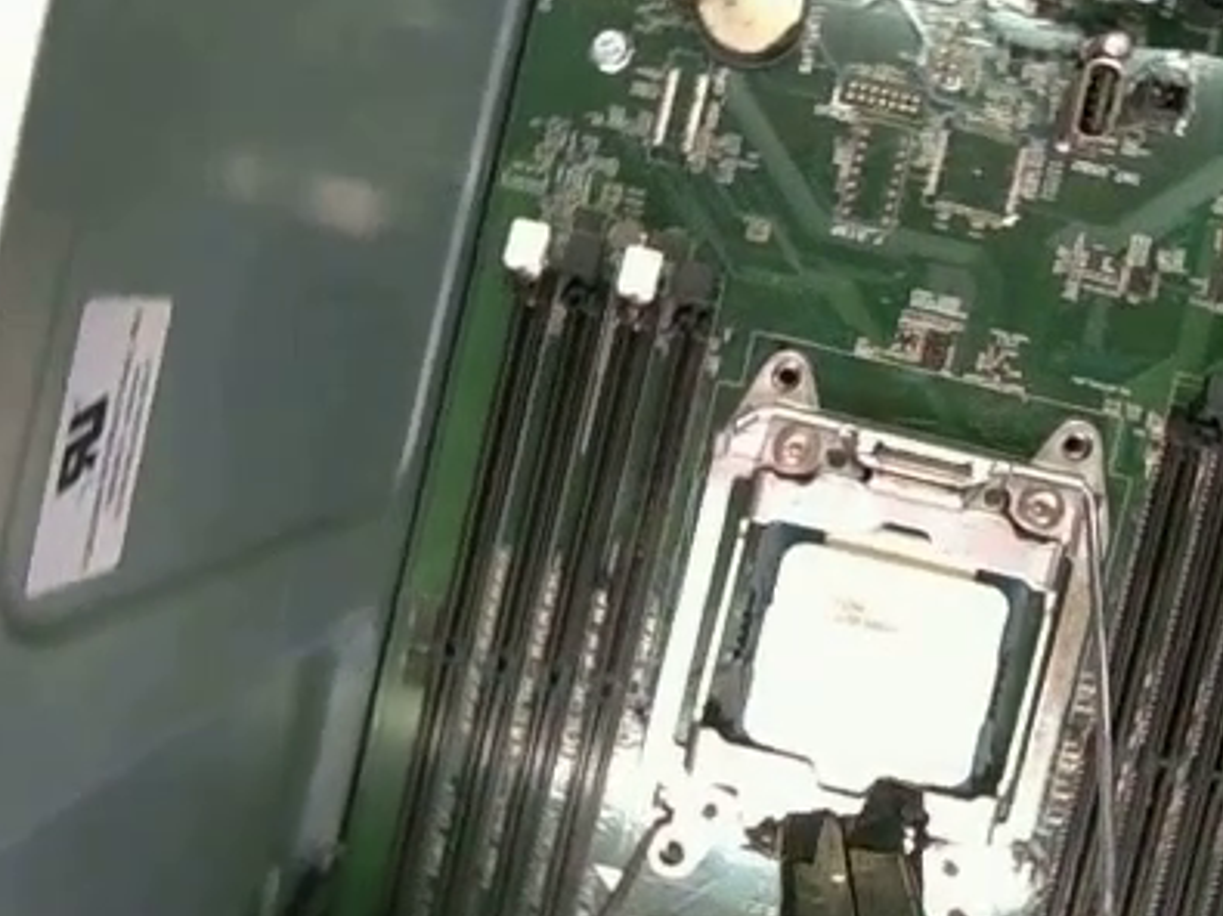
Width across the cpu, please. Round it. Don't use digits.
Four centimetres
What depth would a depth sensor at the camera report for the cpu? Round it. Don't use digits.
Twenty-three centimetres
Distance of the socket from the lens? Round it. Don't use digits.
Twenty-three centimetres
